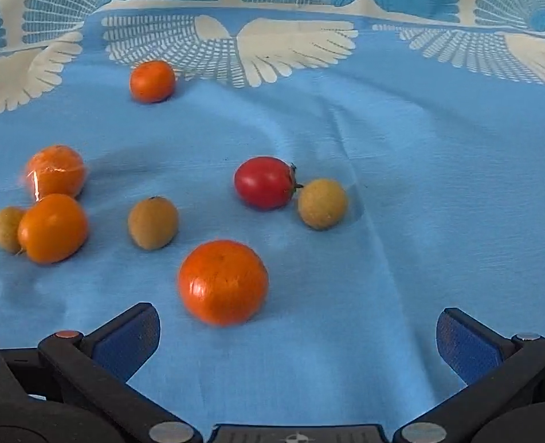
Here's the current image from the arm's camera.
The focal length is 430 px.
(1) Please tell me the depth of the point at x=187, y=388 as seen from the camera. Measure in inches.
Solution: Depth: 6.3 inches.
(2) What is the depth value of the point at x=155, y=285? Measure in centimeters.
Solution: Somewhere near 20.1 centimeters.
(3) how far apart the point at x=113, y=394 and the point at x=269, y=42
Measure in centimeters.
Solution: I get 39.6 centimeters.
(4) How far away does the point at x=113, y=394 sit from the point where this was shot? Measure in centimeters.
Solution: Roughly 6.9 centimeters from the viewpoint.
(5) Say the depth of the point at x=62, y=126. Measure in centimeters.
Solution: Around 32.0 centimeters.
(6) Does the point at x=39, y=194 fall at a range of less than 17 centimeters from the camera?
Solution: no
